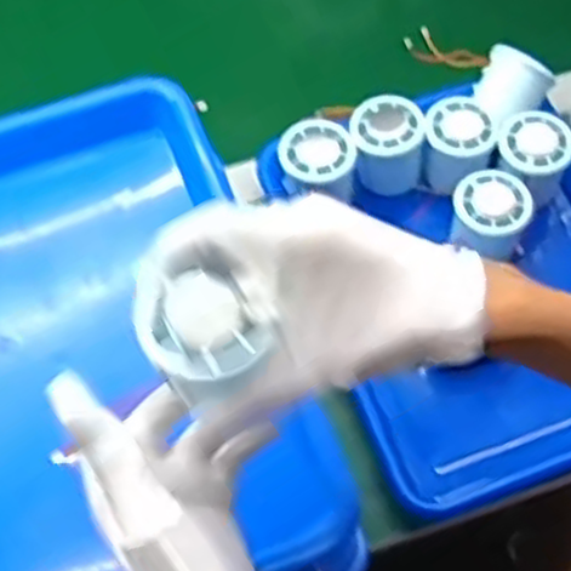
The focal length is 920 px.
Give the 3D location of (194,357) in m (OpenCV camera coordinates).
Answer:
(-0.036, 0.029, 0.373)

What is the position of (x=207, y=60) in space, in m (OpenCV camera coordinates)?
(-0.101, -0.299, 1.278)

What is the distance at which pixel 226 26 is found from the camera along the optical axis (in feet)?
4.114

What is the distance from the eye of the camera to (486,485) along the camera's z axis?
60.7cm

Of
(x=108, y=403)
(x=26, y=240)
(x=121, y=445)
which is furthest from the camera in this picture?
(x=26, y=240)

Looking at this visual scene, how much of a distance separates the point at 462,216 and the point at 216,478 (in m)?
0.322

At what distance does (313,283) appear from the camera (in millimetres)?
369

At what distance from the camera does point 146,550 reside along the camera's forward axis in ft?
1.144

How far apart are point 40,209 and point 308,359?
321 millimetres

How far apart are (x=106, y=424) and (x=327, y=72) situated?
3.153 ft

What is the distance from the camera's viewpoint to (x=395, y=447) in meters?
0.633

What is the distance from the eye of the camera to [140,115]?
0.627m

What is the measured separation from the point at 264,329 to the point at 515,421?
0.322 metres

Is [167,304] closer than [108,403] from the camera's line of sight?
Yes

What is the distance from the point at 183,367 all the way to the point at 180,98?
11.05 inches

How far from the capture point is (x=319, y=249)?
36.7 centimetres

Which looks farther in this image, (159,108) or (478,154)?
(478,154)

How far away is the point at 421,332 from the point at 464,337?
18 millimetres

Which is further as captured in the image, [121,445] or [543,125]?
[543,125]

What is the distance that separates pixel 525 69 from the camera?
2.333 feet

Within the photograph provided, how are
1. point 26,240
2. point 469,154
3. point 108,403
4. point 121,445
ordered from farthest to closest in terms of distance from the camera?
1. point 469,154
2. point 26,240
3. point 108,403
4. point 121,445

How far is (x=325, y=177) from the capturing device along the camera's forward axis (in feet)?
2.304

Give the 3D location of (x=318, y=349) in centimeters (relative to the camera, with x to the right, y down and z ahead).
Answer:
(1.3, 2.6, 37.1)
